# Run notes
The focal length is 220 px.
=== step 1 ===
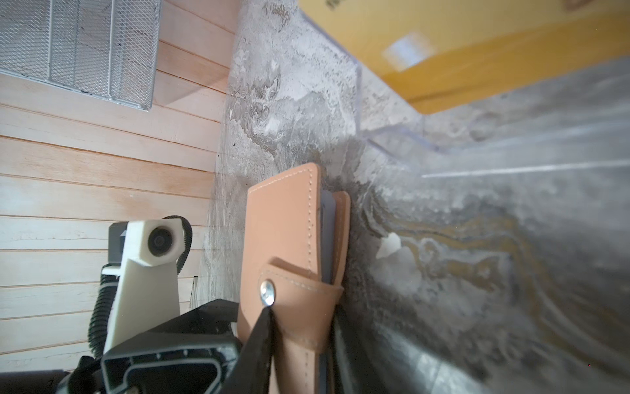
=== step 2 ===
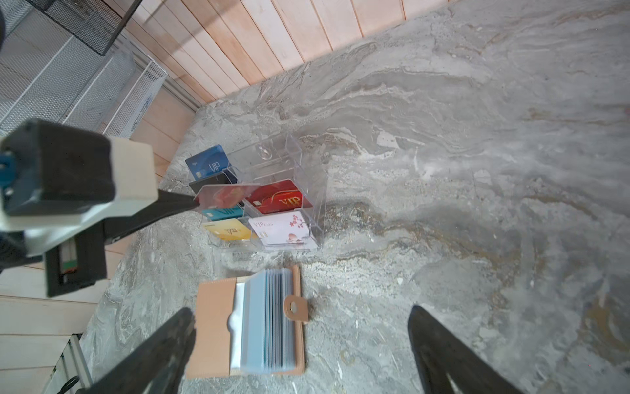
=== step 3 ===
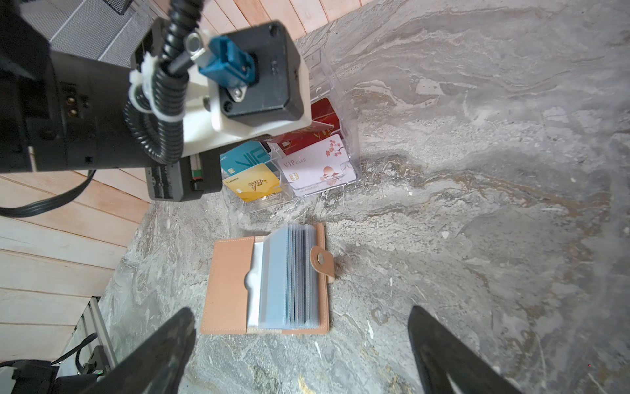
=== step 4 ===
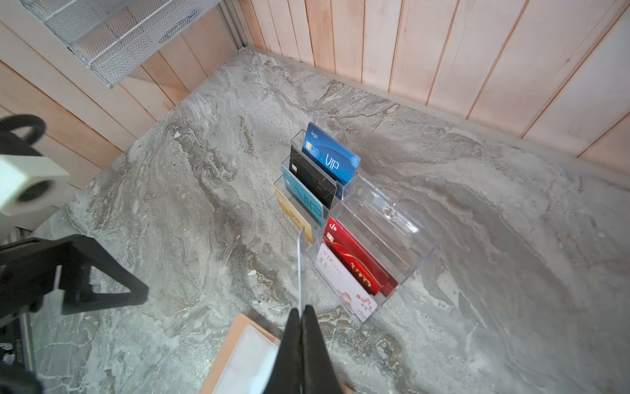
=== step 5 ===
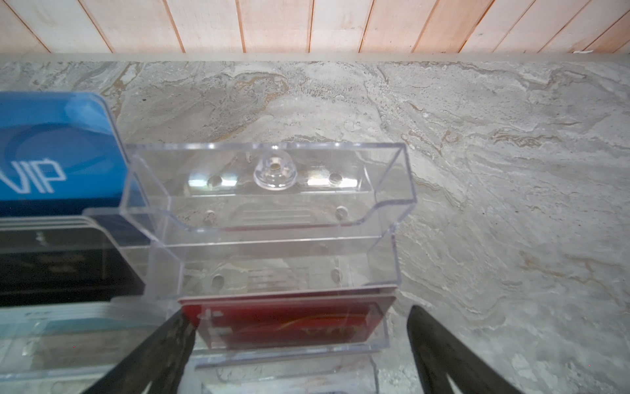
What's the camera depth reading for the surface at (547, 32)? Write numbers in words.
Twenty-eight centimetres.
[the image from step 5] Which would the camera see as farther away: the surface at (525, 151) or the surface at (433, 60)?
The surface at (433, 60).
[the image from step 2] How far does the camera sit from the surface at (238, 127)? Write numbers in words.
Fifty-four centimetres.
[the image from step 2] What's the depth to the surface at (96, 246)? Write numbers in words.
Fourteen centimetres.
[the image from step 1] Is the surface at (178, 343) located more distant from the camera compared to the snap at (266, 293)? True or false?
True.
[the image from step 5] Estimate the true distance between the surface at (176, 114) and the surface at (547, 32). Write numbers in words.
Forty-five centimetres.
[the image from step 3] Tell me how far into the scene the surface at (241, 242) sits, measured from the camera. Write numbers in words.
Twenty-nine centimetres.
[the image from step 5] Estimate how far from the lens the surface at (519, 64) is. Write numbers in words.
Twenty-six centimetres.
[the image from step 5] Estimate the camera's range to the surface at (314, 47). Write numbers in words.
Twenty-seven centimetres.
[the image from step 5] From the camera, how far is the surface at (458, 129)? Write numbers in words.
Twenty-two centimetres.
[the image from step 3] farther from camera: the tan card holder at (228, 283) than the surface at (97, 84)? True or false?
True.
